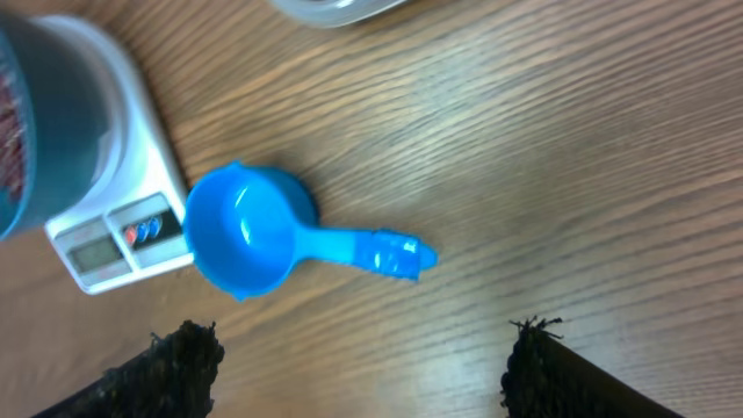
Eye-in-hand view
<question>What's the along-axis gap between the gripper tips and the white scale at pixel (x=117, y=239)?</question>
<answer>~208mm</answer>
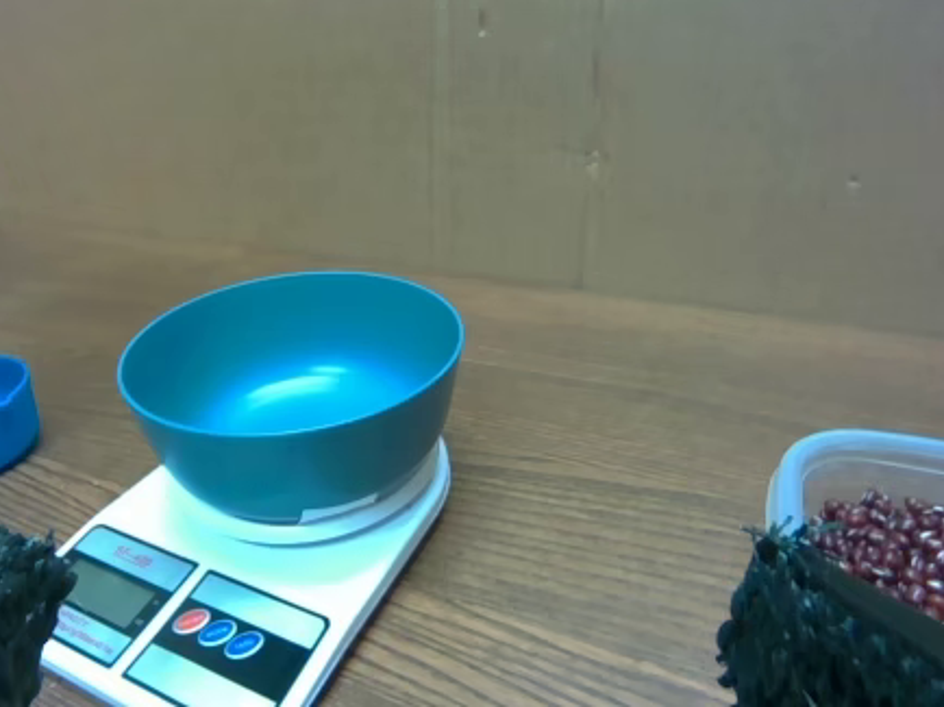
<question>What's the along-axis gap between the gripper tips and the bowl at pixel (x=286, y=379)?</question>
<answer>~293mm</answer>
